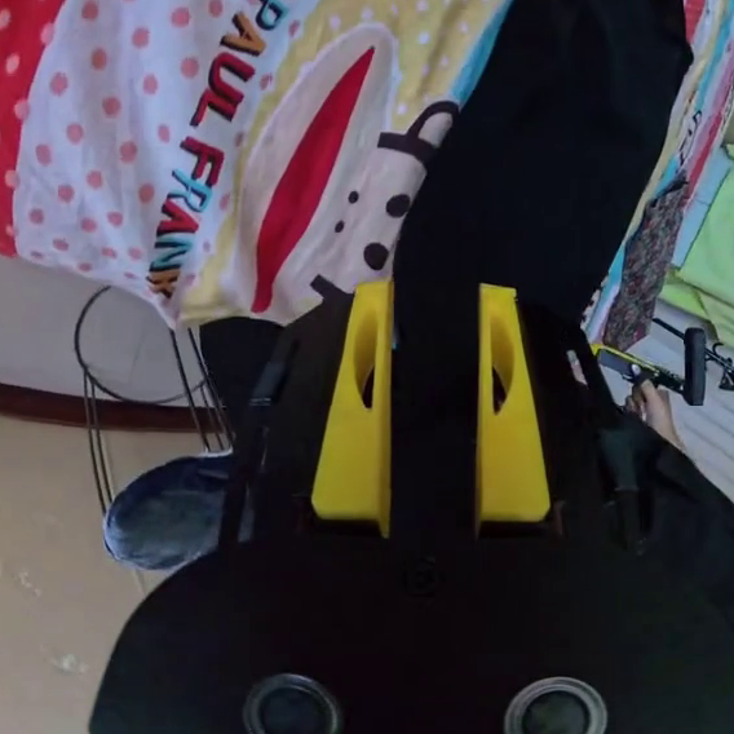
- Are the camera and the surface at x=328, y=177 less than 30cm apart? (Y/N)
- Y
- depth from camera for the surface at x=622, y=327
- The z-distance from the camera to the surface at x=622, y=327 is 88.2cm.
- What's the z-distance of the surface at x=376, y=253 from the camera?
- The surface at x=376, y=253 is at a depth of 23.6cm.
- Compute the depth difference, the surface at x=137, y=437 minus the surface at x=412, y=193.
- The distance from the camera to the surface at x=137, y=437 exceeds that to the surface at x=412, y=193 by 61.9cm.
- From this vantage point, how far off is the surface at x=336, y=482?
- The camera's distance to the surface at x=336, y=482 comes out to 7.4cm.
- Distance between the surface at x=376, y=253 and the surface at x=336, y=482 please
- The distance of the surface at x=376, y=253 from the surface at x=336, y=482 is about 19.0cm.
